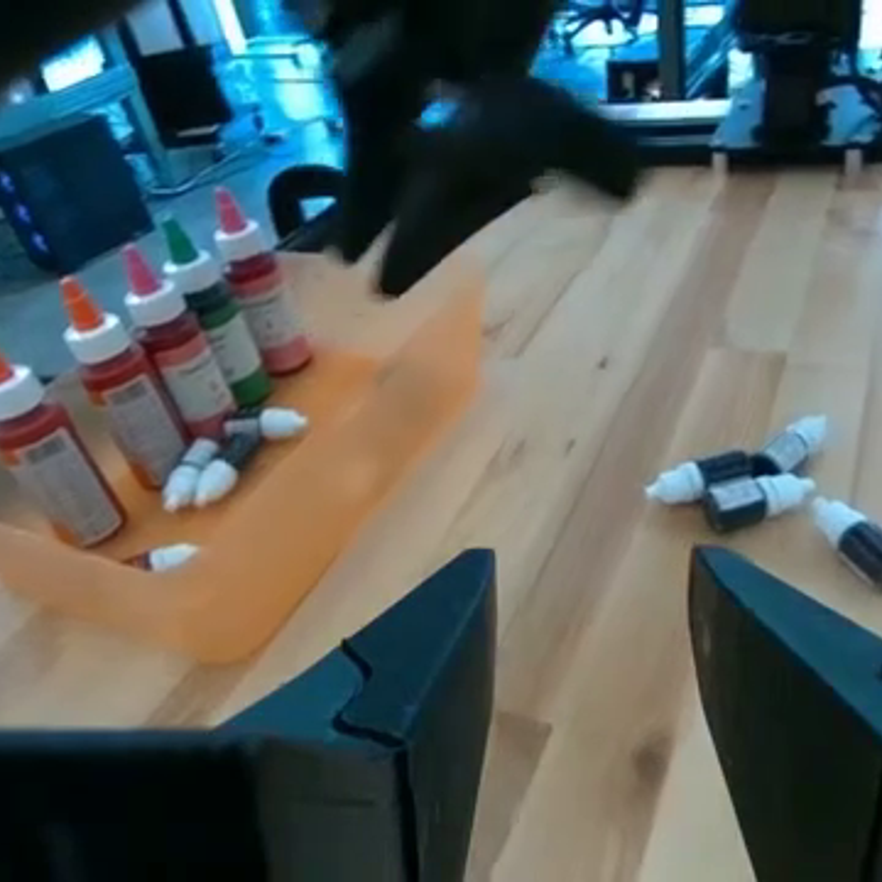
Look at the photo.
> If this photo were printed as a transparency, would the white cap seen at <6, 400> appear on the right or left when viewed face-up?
left
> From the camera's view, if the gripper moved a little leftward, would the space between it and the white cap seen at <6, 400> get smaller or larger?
smaller
